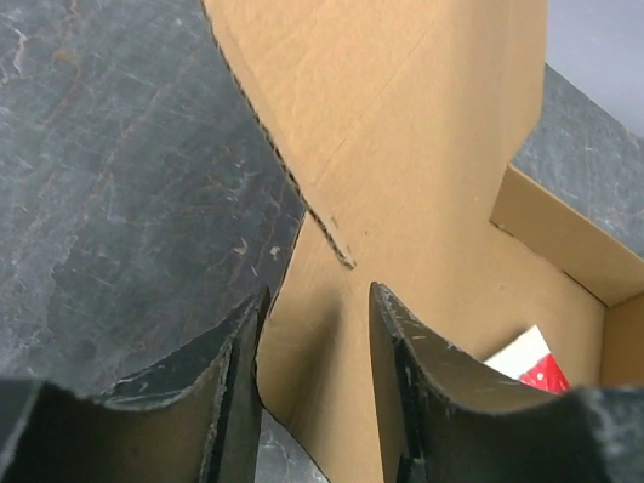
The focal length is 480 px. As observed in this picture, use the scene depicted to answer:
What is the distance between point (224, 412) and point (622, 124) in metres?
0.779

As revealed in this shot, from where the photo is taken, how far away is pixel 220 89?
0.394 meters

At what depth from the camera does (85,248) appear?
0.294 metres

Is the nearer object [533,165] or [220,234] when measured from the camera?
[220,234]

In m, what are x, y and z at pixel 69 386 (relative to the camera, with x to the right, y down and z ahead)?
(-0.137, 0.079, 0.259)

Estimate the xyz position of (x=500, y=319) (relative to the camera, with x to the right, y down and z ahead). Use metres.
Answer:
(0.147, 0.065, 0.392)

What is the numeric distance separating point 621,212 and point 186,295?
19.78 inches

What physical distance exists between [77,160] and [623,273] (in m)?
0.455

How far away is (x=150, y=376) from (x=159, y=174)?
0.279 m

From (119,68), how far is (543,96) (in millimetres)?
500

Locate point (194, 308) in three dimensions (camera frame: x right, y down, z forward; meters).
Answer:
(-0.081, 0.043, 0.304)

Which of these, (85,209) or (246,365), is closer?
(246,365)

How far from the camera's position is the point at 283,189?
37.3 centimetres

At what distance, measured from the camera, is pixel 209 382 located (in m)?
0.079

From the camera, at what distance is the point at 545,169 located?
1.724ft

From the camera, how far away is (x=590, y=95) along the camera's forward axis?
66.8 centimetres

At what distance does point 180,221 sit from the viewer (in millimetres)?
327

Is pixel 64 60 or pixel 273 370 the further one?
pixel 64 60

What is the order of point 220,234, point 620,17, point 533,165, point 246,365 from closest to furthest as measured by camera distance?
1. point 246,365
2. point 220,234
3. point 533,165
4. point 620,17

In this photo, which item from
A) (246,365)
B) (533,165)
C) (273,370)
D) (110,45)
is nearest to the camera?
(246,365)

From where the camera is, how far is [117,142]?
335 mm

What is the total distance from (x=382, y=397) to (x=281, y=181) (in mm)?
284

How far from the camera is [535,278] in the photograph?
429 mm
